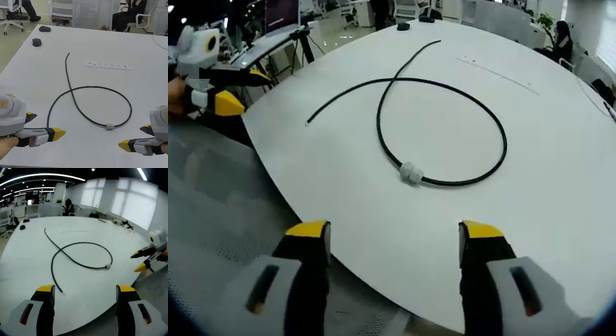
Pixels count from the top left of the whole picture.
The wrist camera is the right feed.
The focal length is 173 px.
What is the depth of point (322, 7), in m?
3.94
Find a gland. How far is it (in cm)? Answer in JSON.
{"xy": [411, 172], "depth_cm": 23.0}
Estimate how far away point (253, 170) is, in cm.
25.2
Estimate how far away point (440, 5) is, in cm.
377.1
